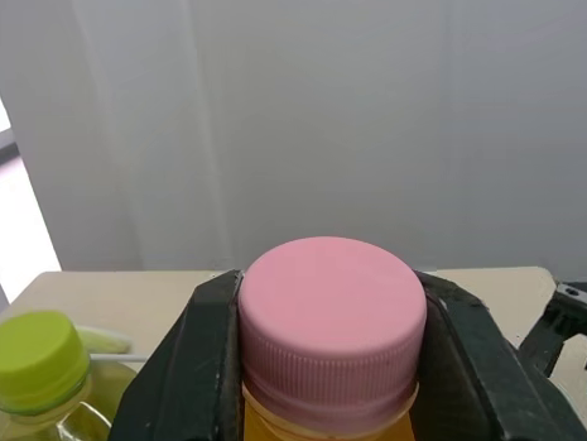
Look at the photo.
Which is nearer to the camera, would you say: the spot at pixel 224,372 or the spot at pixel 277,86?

spot at pixel 224,372

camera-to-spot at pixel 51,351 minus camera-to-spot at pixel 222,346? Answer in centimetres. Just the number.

8.1

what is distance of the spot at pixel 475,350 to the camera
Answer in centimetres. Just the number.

6.7

